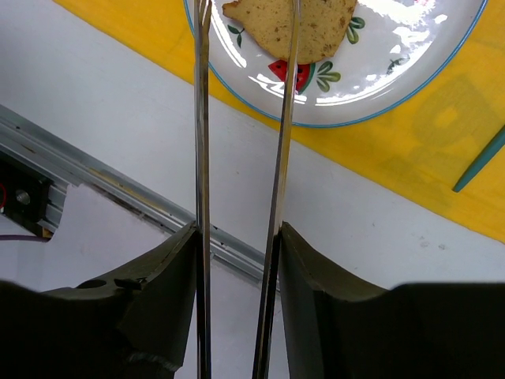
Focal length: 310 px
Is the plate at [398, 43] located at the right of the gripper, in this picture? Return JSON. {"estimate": true}
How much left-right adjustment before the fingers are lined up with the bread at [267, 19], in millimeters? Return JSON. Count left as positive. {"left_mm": -15}
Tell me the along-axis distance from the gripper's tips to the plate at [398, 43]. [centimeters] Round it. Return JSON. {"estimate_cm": 14}
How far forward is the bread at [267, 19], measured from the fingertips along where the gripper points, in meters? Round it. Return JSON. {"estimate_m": 0.15}
